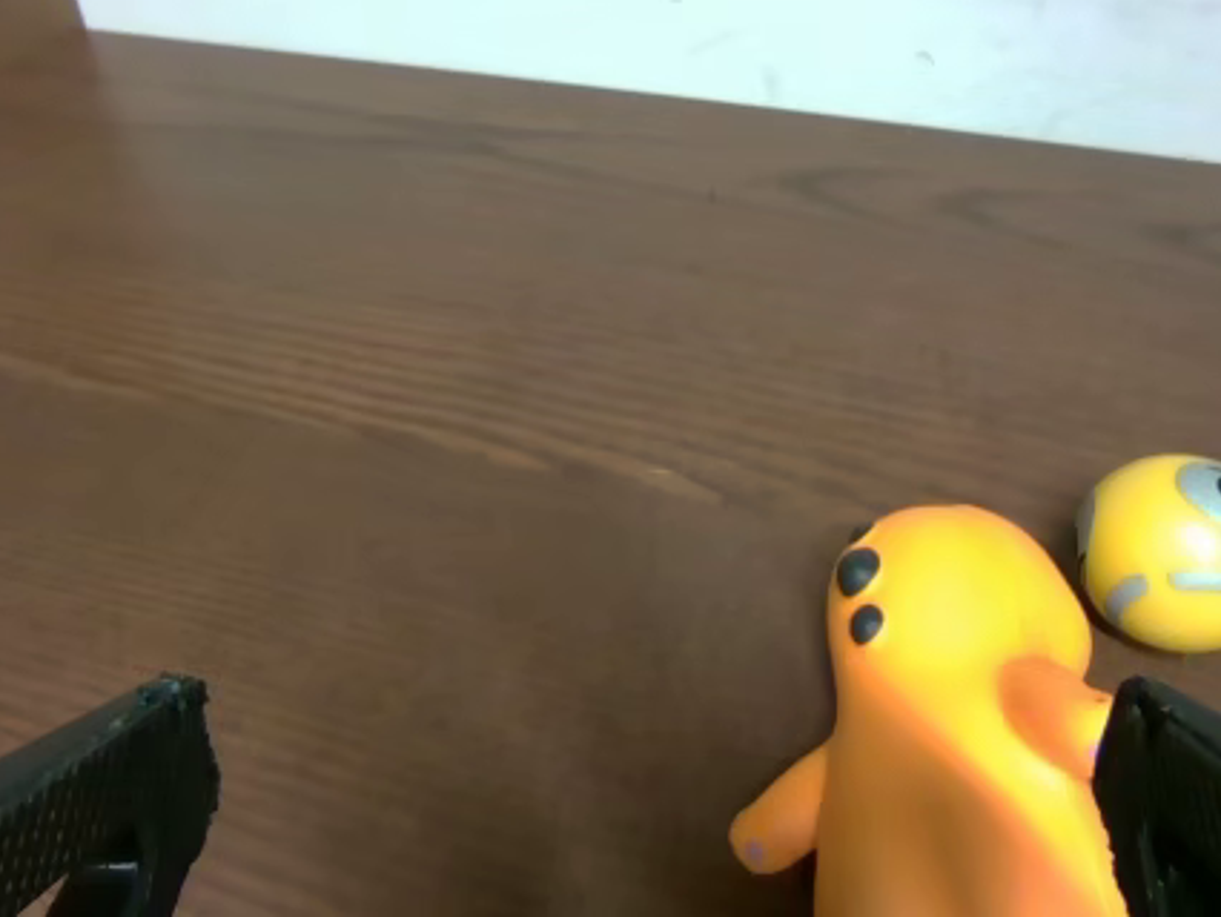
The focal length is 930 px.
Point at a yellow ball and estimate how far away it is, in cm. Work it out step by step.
Position in the image: (1188, 548)
Opposite edges: (1186, 457), (1186, 651)
Size in pixels = 651 - 457 = 194 px
Actual size ≈ 5.6 cm
Depth = focal length × actual size / size in pixels = 930 × 5.6 / 194 = 26.8 cm
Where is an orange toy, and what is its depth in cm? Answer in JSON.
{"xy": [938, 803], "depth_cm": 18.8}
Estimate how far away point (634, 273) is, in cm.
43.9
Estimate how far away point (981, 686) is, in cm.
20.1
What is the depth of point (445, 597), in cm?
29.2
